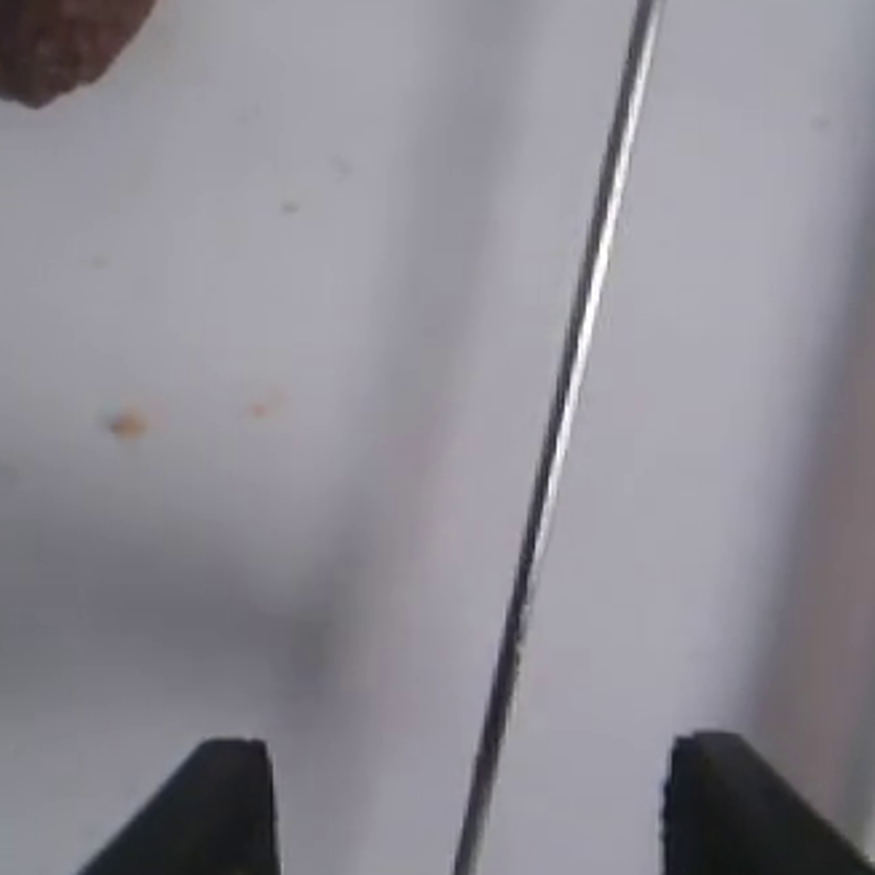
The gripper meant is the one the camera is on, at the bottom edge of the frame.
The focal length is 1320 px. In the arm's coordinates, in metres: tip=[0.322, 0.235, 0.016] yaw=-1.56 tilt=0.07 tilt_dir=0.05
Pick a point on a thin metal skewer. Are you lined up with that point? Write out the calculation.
Thin metal skewer: pixel (466, 868)
Going straight down, the gripper lands at: (469, 702)
Gap right in the image ≈ 0.000 m
Gap up in the image ≈ -0.020 m
Image right, in the arm's axes = (cos(yaw), sin(yaw)) = (cos(-1.56), sin(-1.56)) = (0.011, -1.000)
Image up, in the arm's axes = (-sin(yaw), cos(yaw)) = (1.000, 0.011)
Move = gap right · image right + gap up · image up = 0.000 · (0.011, -1.000) + (-0.020) · (1.000, 0.011) = (-0.020, 0.000) m
New position = tip + move = (0.322, 0.235) + (-0.020, 0.000) = (0.302, 0.235) m
Length of the move = √((-0.020)² + 0.000²) = 0.02000 m
Lined up (within 0.02 m)? 0.02000 ≥ 0.02, so no
